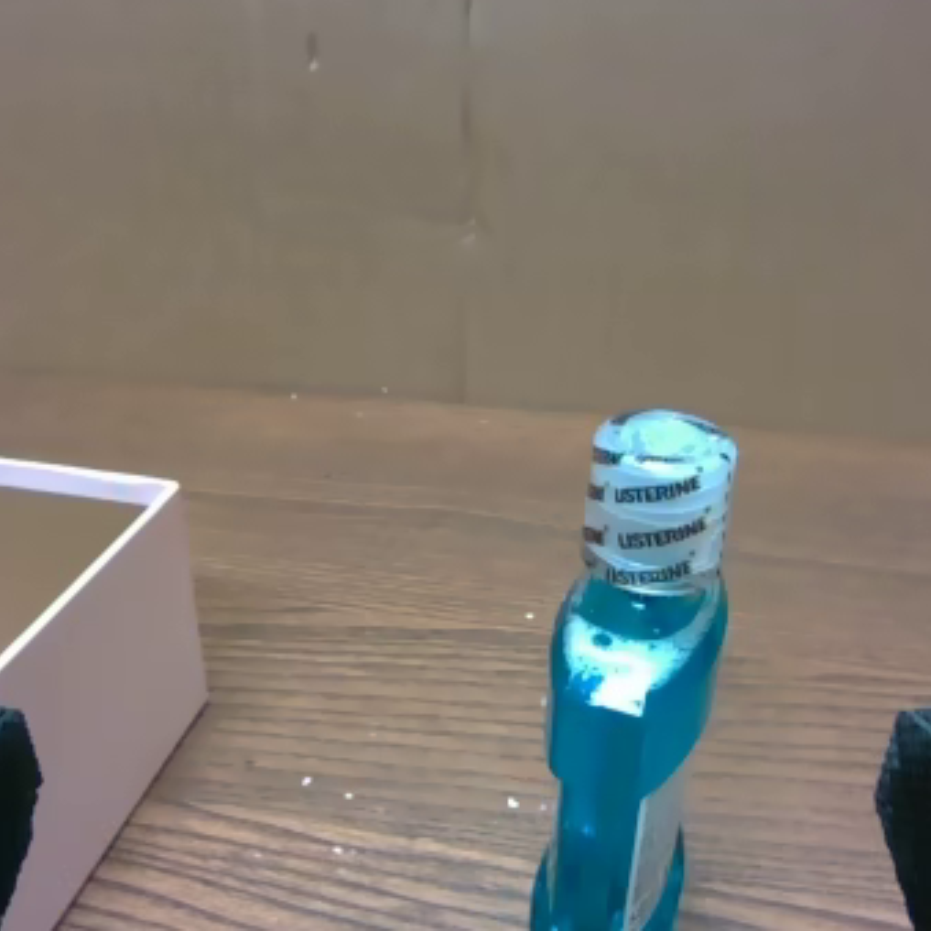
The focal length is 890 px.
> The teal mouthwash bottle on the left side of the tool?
No.
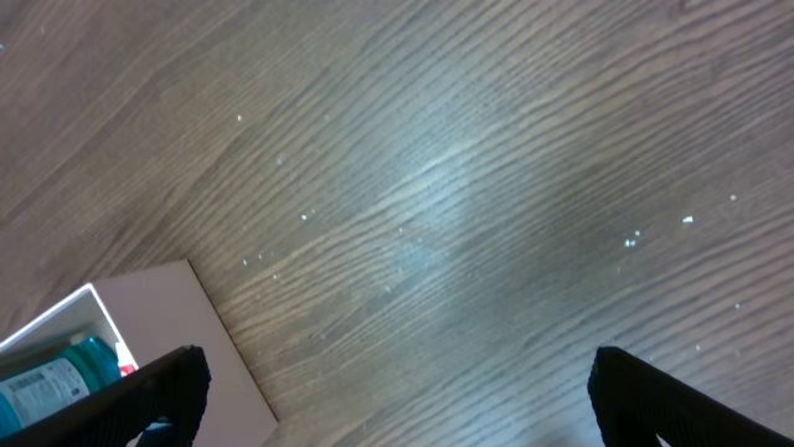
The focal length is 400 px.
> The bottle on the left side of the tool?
Yes.
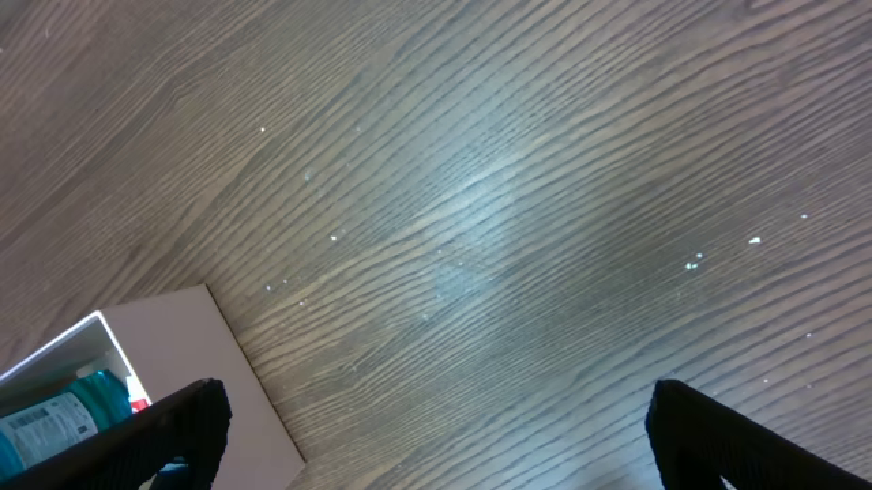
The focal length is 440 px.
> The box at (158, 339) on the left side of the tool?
Yes.
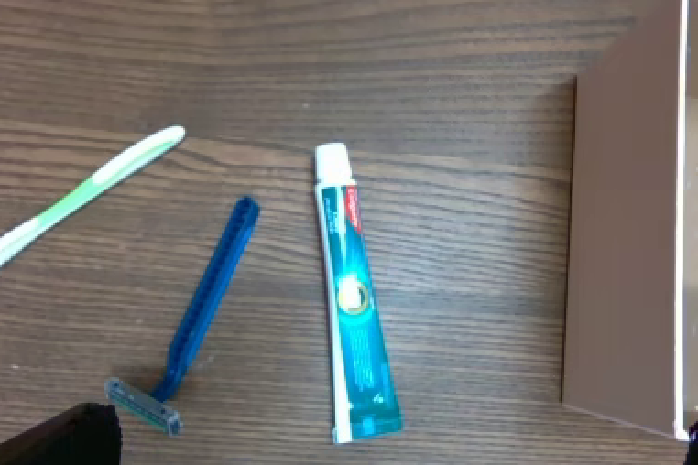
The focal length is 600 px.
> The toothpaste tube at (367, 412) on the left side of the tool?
Yes.
